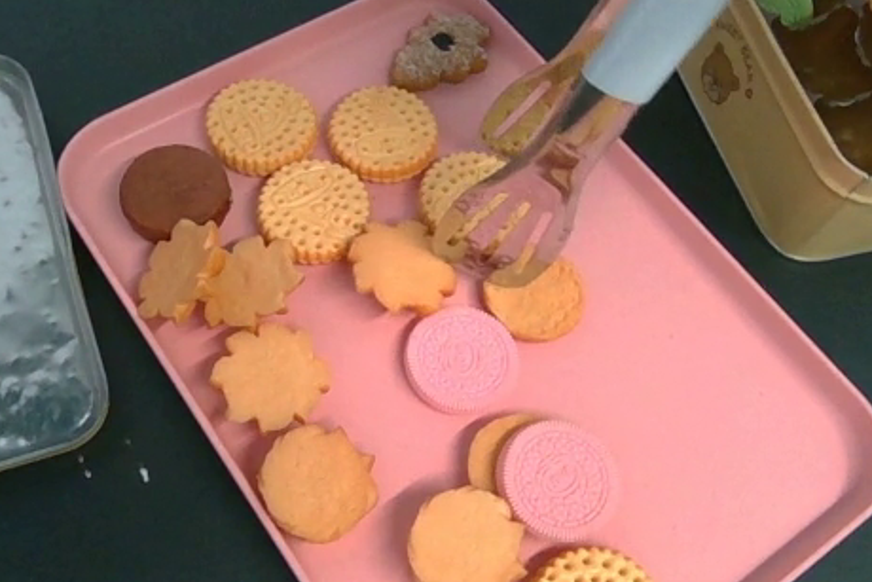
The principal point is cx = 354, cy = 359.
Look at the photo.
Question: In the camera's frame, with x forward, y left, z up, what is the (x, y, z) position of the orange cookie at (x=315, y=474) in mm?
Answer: [288, 13, -40]

